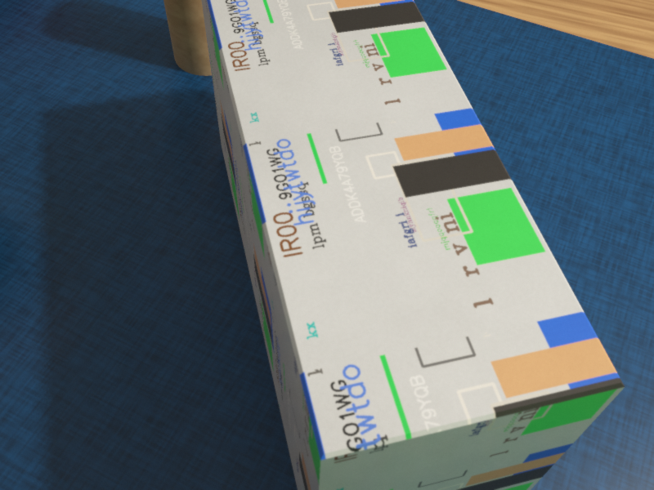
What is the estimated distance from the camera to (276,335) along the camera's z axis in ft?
0.59

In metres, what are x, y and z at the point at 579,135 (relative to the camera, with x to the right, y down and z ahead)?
(0.118, -0.051, 0.316)

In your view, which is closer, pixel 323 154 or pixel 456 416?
pixel 456 416

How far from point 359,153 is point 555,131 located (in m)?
0.18

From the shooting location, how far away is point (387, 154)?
174mm

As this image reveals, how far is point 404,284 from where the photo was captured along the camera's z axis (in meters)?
0.15

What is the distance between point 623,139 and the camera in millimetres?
316

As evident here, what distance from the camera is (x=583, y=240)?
0.28m

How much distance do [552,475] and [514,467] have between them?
0.06 meters

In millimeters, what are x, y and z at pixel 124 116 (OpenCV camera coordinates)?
(-94, -60, 315)

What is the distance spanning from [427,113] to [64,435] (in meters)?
0.16

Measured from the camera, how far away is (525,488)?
19.3 cm

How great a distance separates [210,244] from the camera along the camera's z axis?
0.27m

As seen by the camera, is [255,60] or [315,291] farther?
[255,60]

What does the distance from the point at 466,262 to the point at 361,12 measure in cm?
9.6

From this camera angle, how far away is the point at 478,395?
135 mm

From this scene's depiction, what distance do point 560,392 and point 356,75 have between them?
0.340 feet

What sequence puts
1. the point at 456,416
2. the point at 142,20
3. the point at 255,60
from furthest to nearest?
1. the point at 142,20
2. the point at 255,60
3. the point at 456,416

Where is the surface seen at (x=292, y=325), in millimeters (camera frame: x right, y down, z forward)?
(-7, 17, 144)

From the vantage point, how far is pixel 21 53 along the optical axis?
340 millimetres

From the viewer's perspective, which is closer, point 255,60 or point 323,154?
point 323,154

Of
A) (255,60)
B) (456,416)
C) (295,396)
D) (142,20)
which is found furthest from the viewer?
(142,20)

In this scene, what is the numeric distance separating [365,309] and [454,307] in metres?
0.02
